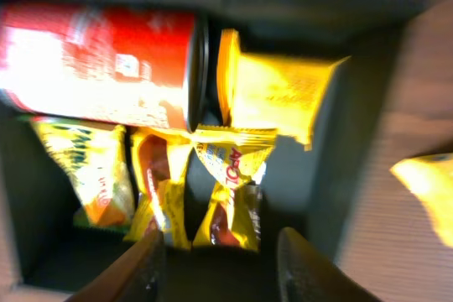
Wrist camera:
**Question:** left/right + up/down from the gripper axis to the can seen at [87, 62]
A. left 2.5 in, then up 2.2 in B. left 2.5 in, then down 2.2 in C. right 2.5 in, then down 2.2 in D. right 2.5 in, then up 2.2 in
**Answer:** A

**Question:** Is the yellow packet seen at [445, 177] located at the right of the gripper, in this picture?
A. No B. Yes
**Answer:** B

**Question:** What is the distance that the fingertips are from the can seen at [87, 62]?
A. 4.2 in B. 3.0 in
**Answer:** A

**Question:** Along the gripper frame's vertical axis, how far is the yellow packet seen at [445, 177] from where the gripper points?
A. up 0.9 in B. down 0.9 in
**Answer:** B

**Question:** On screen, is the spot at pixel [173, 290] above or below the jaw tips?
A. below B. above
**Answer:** A

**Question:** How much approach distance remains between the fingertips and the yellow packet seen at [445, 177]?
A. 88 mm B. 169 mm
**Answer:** A

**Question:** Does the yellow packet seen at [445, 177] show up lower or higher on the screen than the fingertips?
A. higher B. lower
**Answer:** A

